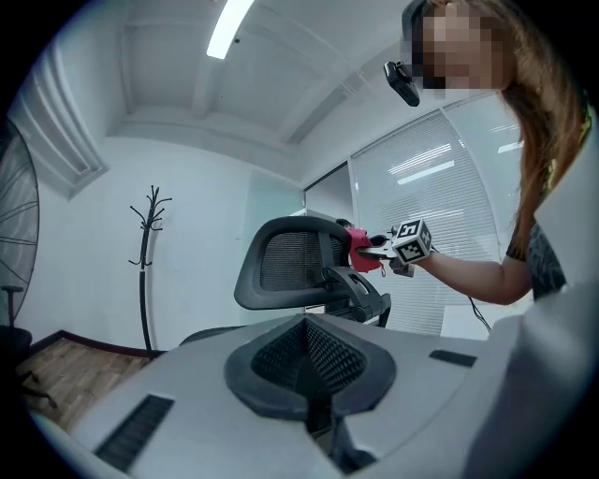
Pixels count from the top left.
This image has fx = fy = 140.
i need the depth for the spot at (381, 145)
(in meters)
It's roughly 1.193 meters from the lens.
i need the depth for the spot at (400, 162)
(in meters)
It's roughly 1.045 meters from the lens.
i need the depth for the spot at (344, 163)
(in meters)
It's roughly 1.599 meters from the lens.
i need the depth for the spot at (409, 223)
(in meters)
It's roughly 0.283 meters from the lens.
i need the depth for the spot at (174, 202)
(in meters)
It's roughly 1.231 meters from the lens.
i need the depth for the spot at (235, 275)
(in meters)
It's roughly 1.507 meters from the lens.
